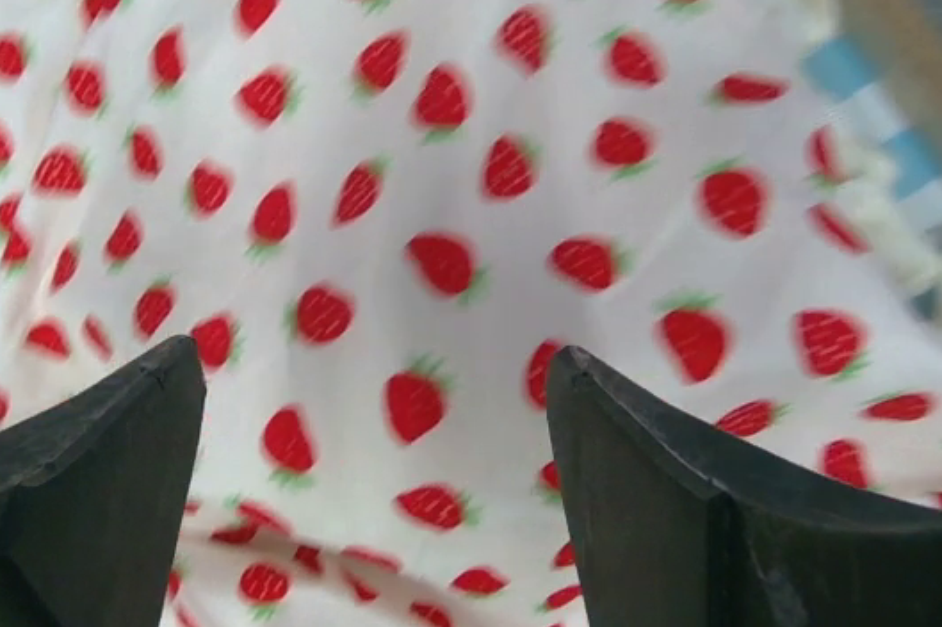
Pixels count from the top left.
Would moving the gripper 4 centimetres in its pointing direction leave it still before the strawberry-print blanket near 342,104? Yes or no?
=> yes
